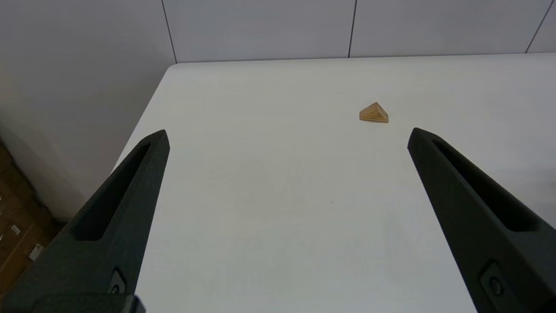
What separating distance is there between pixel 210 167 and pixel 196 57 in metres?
0.361

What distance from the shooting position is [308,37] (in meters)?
0.690

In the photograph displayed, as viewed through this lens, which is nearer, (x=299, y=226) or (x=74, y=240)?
(x=74, y=240)

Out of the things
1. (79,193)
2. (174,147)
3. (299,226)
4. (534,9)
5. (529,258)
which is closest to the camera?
(529,258)

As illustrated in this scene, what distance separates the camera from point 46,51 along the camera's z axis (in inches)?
27.73

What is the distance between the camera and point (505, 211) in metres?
0.080

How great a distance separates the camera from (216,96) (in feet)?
1.998

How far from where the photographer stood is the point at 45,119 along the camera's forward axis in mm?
845

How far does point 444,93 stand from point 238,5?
441mm

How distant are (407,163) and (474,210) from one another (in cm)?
40.9

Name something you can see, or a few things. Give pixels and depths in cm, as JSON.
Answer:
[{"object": "little triangular block", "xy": [374, 113], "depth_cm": 54.2}]

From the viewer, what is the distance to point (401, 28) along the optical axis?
2.233 ft

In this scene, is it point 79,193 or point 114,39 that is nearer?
point 114,39

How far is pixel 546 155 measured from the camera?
0.482 m

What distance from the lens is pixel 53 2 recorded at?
62.9 cm

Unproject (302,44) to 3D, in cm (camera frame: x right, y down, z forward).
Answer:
(5.5, -24.6, 70.0)

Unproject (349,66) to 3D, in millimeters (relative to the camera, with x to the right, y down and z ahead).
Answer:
(155, -196, 695)

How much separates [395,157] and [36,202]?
4.015 ft
